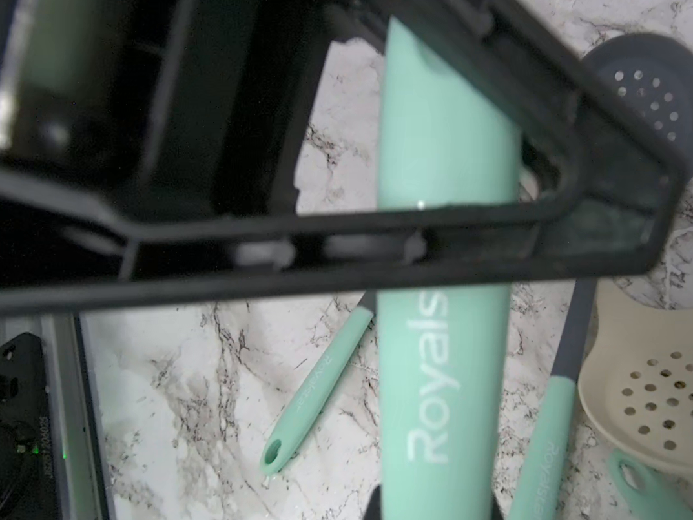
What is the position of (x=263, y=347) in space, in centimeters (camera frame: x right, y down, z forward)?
(-5.5, 5.8, 32.1)

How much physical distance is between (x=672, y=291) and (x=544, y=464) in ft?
0.436

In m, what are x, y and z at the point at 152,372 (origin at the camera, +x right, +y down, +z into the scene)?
(-0.135, 0.076, 0.347)

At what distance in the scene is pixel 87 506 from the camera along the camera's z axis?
310 millimetres

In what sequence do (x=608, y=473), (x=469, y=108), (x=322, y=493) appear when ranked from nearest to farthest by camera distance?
(x=469, y=108) < (x=608, y=473) < (x=322, y=493)

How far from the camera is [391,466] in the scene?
0.063m

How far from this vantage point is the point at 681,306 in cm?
22.7

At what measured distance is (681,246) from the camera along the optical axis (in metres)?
0.242

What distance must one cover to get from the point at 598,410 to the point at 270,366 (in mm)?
210

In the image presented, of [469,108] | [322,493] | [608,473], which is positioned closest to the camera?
[469,108]

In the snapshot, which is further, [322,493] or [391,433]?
[322,493]

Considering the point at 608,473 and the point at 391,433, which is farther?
the point at 608,473

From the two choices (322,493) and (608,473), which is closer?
(608,473)

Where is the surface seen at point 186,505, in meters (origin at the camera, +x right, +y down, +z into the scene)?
(-0.092, 0.138, 0.284)

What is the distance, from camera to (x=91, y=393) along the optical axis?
1.172ft

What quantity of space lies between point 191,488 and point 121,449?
2.52 inches

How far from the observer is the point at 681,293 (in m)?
0.230

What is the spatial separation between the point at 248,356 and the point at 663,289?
27.8 cm

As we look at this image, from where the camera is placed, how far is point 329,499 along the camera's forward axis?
25.2 cm

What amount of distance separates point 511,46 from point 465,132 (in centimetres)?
1.1

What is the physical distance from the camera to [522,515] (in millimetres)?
192

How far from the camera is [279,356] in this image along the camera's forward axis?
313 millimetres

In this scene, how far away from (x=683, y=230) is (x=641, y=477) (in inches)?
6.11
